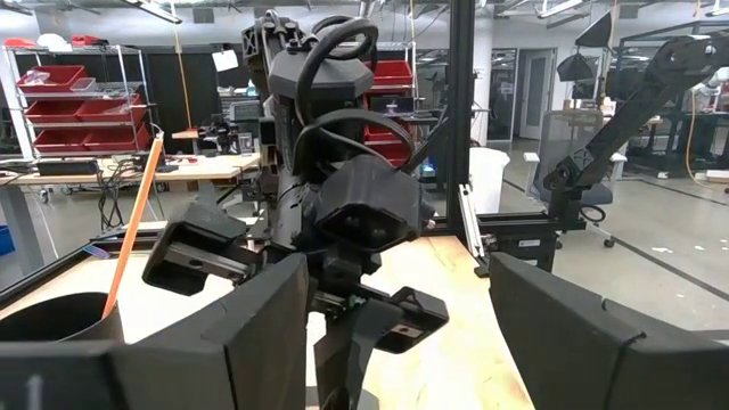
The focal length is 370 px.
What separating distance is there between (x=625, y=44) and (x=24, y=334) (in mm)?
5551

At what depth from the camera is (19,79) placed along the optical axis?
4.307 m

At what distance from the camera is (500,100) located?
4.798m

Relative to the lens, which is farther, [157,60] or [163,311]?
[157,60]

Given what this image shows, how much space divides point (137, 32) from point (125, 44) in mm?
214

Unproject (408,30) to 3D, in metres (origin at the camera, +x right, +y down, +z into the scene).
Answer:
(0.536, -2.344, 4.817)

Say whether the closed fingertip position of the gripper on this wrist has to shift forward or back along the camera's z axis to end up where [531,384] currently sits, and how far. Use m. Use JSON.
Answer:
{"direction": "back", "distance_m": 0.025}

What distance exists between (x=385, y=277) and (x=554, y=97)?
4906 mm

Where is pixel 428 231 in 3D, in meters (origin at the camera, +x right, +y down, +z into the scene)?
(0.129, 0.048, 0.779)

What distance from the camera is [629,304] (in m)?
2.103

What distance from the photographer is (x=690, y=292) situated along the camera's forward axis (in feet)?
7.354

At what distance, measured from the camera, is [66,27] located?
4.499 m

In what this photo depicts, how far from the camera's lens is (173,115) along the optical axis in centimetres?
483.7

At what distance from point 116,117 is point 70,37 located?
46.19 inches

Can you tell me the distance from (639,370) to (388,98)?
4908 mm

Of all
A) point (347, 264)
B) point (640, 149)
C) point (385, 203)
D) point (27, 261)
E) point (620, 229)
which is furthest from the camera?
point (640, 149)

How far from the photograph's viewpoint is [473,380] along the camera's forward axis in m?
0.377

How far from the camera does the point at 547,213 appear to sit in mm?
828

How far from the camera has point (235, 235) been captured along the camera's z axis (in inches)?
7.79

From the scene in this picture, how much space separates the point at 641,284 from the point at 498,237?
86.32 inches

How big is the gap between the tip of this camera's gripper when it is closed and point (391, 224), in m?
0.089

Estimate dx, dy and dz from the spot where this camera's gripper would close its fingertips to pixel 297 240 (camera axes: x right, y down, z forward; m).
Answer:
(-0.050, -0.001, 0.104)

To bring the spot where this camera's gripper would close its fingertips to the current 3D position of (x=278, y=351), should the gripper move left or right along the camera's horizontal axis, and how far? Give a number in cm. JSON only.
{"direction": "left", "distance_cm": 3.0}

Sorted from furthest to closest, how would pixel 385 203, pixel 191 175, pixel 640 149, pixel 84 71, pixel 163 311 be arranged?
pixel 640 149 → pixel 84 71 → pixel 191 175 → pixel 163 311 → pixel 385 203

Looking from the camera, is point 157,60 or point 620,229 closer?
point 620,229

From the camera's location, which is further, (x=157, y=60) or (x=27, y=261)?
(x=157, y=60)

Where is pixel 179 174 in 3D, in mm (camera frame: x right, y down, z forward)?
(-981, -178, 1917)
